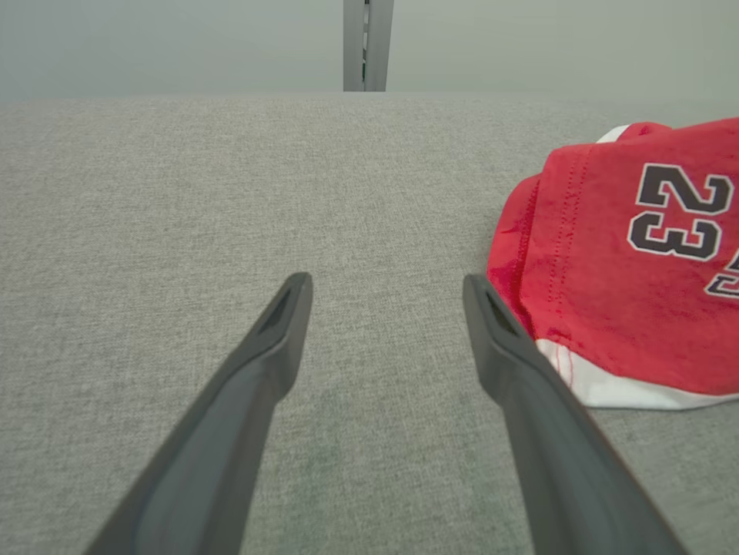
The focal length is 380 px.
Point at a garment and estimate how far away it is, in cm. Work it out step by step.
Pixel: (679, 268)
Edge pixels: (666, 127), (703, 405)
Size in pixels = sqrt((703 - 666)**2 + (405 - 127)**2) = 280 px
True size ~ 11.3 cm
Distance from the camera = focal length * true size / size in pixels = 380 * 11.3 / 280 = 15.3 cm
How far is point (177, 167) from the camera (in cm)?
22.4
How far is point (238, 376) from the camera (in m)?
0.071
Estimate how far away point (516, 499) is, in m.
0.120
